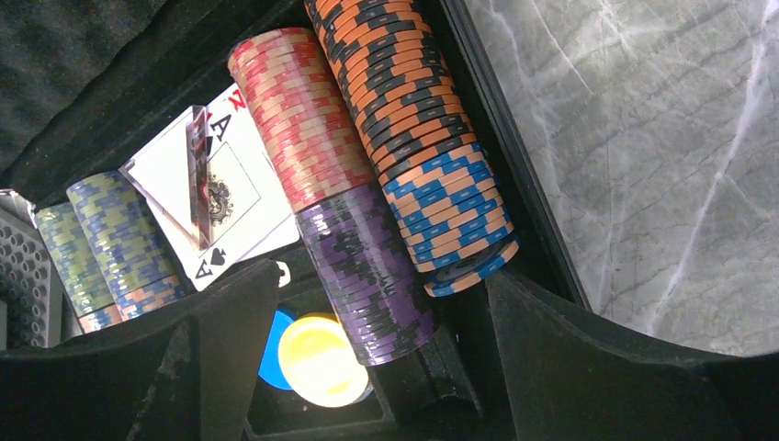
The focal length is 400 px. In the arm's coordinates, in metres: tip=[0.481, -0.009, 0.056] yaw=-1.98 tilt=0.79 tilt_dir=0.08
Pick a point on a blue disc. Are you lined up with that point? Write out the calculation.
Blue disc: pixel (271, 374)
Where the gripper would land if it went straight down: (386, 265)
Gap right in the image ≈ -0.089 m
Gap up in the image ≈ -0.084 m
Image right, in the arm's axes = (cos(yaw), sin(yaw)) = (cos(-1.98), sin(-1.98)) = (-0.398, -0.917)
Image up, in the arm's axes = (-sin(yaw), cos(yaw)) = (0.917, -0.398)
Move = gap right × image right + gap up × image up = -0.089 × (-0.398, -0.917) + (-0.084) × (0.917, -0.398) = (-0.042, 0.115) m
New position = tip + move = (0.481, -0.009) + (-0.042, 0.115) = (0.439, 0.106) m
Distance to move = √((-0.042)² + 0.115²) = 0.122 m
Lined up (within 0.02 m)? 0.122 ≥ 0.02, so no
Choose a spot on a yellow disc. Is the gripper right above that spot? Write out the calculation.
Yellow disc: pixel (325, 376)
Where the gripper would land if it went straight down: (386, 265)
Gap right in the image ≈ -0.045 m
Gap up in the image ≈ -0.070 m
Image right, in the arm's axes = (cos(yaw), sin(yaw)) = (cos(-1.98), sin(-1.98)) = (-0.398, -0.917)
Image up, in the arm's axes = (-sin(yaw), cos(yaw)) = (0.917, -0.398)
Move = gap right × image right + gap up × image up = -0.045 × (-0.398, -0.917) + (-0.070) × (0.917, -0.398) = (-0.046, 0.069) m
New position = tip + move = (0.481, -0.009) + (-0.046, 0.069) = (0.435, 0.060) m
Distance to move = √((-0.046)² + 0.069²) = 0.083 m
Lined up (within 0.02 m)? 0.083 ≥ 0.02, so no
